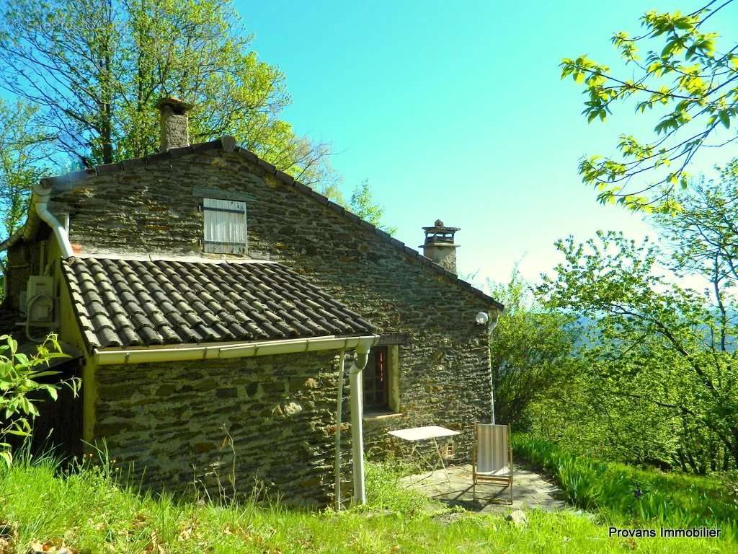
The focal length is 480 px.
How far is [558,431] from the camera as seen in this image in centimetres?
1570

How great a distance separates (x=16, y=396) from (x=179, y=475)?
2379 millimetres

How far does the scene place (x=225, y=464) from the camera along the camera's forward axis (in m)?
5.37

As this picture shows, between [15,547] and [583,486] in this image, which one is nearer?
[15,547]

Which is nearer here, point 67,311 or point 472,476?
point 67,311

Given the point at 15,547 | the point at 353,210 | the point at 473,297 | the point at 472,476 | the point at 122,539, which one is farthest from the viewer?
the point at 353,210

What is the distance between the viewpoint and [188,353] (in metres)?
4.95

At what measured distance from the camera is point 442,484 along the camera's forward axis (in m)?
8.19

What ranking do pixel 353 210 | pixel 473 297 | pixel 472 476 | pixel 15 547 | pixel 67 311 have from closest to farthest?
pixel 15 547
pixel 67 311
pixel 472 476
pixel 473 297
pixel 353 210

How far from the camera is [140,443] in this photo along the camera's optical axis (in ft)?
16.0

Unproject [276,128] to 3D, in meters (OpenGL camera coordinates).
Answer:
(-3.20, 5.12, -16.73)

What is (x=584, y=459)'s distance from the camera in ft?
31.0

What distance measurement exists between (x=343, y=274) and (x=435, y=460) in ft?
13.2

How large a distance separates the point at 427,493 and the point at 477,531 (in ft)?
6.90

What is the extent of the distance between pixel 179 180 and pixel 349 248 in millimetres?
3116

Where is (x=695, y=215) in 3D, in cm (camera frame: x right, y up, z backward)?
(853, 161, -1262)

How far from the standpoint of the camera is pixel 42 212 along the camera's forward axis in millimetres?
6285

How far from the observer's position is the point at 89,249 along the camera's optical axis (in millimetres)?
6648

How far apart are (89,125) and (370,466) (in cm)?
1358

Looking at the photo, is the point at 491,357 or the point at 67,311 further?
the point at 491,357

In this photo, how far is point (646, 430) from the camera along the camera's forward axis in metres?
13.4

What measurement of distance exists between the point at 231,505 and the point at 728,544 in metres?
5.55

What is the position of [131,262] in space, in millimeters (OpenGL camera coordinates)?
(-3345, 208, -6816)
